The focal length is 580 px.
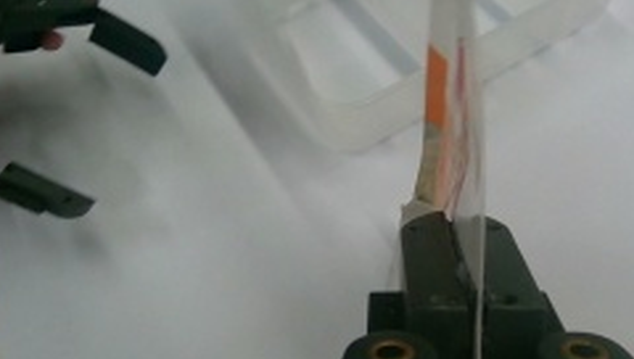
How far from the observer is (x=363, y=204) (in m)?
0.317

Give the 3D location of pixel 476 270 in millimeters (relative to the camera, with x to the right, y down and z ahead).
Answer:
(24, 13, 82)

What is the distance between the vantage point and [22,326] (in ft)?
1.011

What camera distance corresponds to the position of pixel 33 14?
31.2 centimetres

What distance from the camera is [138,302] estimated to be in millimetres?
306

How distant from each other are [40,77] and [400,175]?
0.241 metres

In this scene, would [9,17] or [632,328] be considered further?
[9,17]

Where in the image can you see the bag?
(458, 149)

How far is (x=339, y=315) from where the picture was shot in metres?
0.285

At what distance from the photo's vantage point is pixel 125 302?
307 mm

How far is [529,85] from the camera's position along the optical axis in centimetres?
34.4

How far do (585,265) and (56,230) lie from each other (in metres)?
0.285

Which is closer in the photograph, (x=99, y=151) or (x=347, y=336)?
(x=347, y=336)

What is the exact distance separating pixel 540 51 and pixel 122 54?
0.250 metres

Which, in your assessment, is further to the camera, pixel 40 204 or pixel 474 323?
pixel 40 204

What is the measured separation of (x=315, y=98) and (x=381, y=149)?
59mm

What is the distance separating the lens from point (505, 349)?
74 millimetres

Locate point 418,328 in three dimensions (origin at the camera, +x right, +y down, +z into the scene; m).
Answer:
(0.014, 0.021, 0.077)
